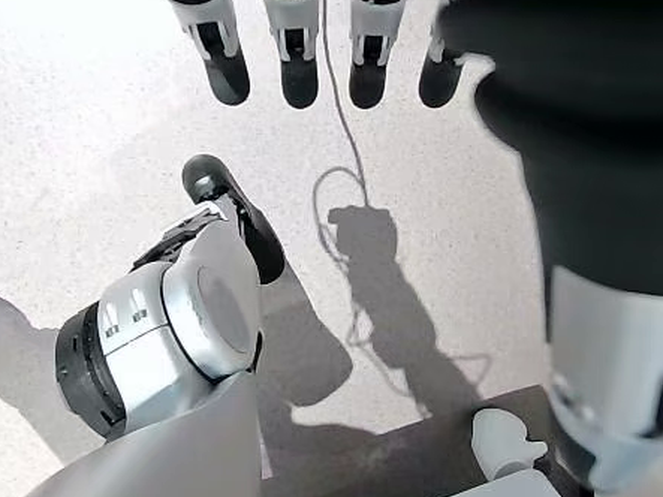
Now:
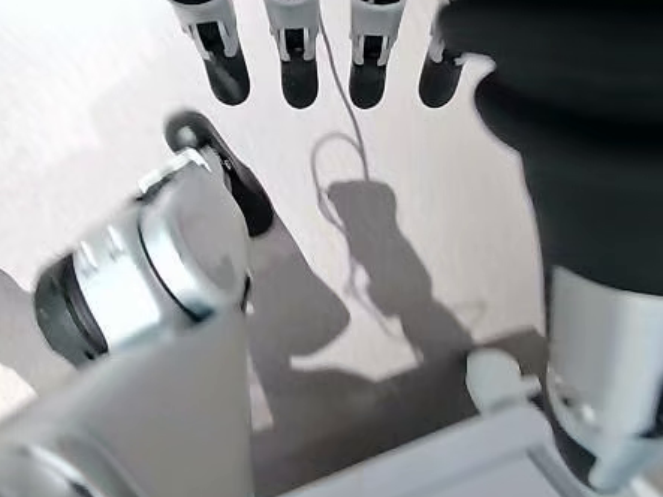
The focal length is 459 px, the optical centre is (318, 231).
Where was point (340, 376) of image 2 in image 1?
[343, 432]
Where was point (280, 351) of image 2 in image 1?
[282, 399]
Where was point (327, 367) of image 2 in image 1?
[329, 422]
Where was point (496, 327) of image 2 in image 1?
[502, 385]
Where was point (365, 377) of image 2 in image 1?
[369, 434]
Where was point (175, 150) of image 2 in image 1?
[194, 199]
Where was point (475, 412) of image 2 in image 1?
[481, 478]
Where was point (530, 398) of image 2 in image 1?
[536, 462]
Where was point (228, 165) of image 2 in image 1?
[242, 210]
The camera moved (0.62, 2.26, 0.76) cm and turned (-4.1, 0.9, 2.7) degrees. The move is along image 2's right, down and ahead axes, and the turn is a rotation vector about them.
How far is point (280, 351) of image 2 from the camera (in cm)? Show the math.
In image 1: (282, 399)
Lens distortion: small
With the camera's turn undone = (282, 399) rotated by (4.1, -0.9, -2.7) degrees = (283, 364)
Parallax in y = 364 - 351 = 13 px
Pixels from centre = 364 - 231 = 133 px
Depth = (focal length · move down - pixels from centre · move ahead) / parallax = (459 · 2.26 - 133 · 0.76) / 13 = (1037.34 - 101.08) / 13 = 936.26 / 13 = 72.0 cm
